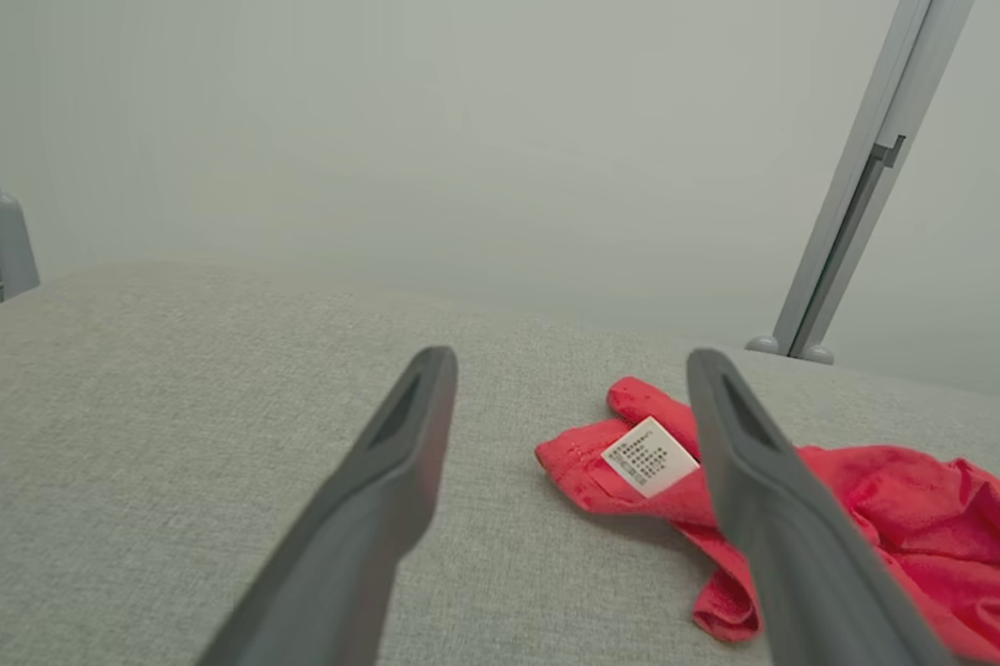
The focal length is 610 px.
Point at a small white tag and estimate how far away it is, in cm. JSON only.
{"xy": [649, 459], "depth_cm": 24.5}
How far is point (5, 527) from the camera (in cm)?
21.7
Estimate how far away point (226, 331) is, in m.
0.357
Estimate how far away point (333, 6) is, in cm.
60.9
